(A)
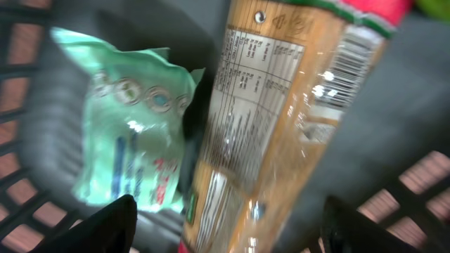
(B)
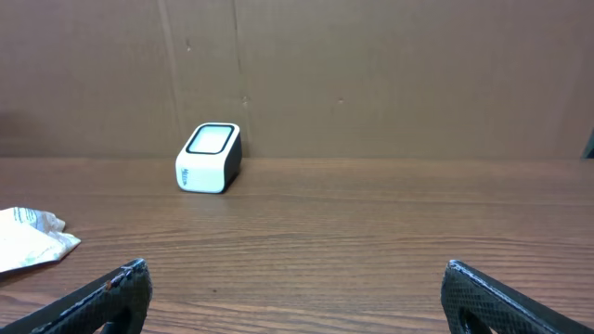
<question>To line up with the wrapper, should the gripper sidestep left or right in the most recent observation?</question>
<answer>left</answer>
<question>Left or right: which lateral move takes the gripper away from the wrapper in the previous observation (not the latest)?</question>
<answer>left</answer>
